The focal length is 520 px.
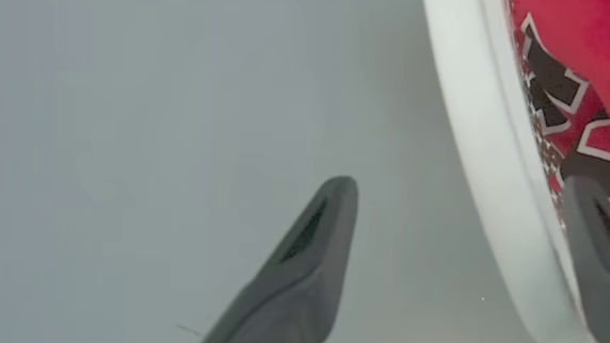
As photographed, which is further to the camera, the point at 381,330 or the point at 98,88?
the point at 98,88

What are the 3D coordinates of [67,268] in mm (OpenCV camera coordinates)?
(-119, 50, 301)

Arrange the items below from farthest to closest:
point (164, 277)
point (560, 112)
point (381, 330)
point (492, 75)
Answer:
1. point (164, 277)
2. point (381, 330)
3. point (560, 112)
4. point (492, 75)

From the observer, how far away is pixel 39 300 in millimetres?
305

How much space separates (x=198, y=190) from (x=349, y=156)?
0.257ft

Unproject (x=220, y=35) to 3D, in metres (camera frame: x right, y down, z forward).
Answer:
(-0.042, -0.071, 0.286)

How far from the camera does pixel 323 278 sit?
87 mm

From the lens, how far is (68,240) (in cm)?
30.3

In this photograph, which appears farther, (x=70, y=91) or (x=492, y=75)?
(x=70, y=91)

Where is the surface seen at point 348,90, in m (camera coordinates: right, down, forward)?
(0.021, -0.040, 0.257)

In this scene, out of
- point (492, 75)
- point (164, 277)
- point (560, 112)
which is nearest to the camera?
point (492, 75)

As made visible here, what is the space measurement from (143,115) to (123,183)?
3.7 cm

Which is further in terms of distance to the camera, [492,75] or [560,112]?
[560,112]

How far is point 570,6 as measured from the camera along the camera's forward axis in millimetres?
144

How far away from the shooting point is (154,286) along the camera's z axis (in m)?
0.281

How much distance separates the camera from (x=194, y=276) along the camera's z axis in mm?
274

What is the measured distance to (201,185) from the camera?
0.915 ft

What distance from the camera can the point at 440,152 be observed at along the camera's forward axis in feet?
0.771

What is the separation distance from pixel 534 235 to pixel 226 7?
0.241 m

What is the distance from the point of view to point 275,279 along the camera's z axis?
0.281ft

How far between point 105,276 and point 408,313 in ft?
0.513

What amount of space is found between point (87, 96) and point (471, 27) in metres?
0.268

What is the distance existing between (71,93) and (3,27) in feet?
0.214
